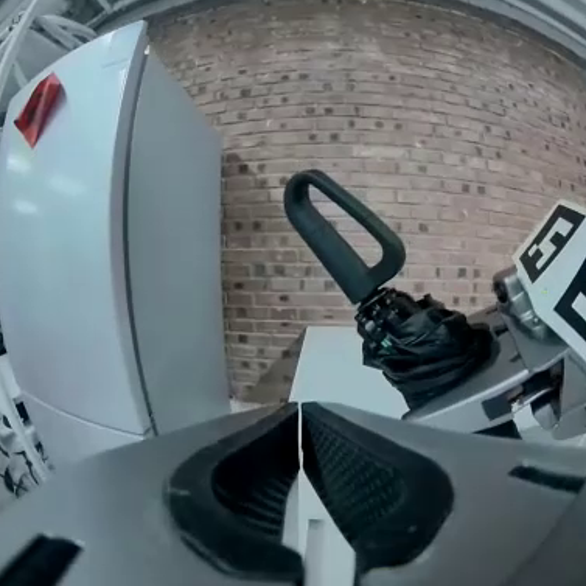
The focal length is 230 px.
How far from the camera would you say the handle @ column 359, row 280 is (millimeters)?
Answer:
Depth: 180 millimeters.
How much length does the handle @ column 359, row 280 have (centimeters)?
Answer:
10.7 centimeters.
